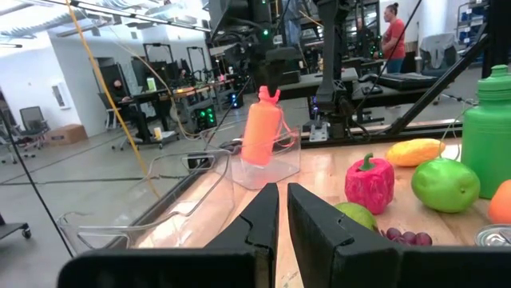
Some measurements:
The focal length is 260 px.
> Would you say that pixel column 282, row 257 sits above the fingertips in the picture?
No.
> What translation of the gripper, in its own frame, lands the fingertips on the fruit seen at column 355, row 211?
The TCP reaches the fruit seen at column 355, row 211 after a tool-frame translation of 0.11 metres to the right, 0.13 metres down and 0.17 metres forward.
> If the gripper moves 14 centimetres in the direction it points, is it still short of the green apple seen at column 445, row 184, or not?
yes
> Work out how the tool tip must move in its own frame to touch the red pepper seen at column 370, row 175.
You'd move 0.16 metres to the right, 0.12 metres down and 0.25 metres forward.
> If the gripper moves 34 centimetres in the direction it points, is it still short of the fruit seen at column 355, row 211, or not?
no
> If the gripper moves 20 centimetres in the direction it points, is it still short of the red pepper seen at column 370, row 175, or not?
yes
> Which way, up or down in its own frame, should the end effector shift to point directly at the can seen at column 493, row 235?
In the gripper's own frame, the vertical direction toward the can seen at column 493, row 235 is down.
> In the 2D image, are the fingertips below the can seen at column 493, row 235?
No.
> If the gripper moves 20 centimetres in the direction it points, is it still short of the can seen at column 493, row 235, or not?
no
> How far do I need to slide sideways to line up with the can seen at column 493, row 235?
0.25 metres to the right, more or less.
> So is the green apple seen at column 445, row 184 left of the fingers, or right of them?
Right, judging by the image.
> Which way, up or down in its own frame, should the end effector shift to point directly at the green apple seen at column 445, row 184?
You'd move down.
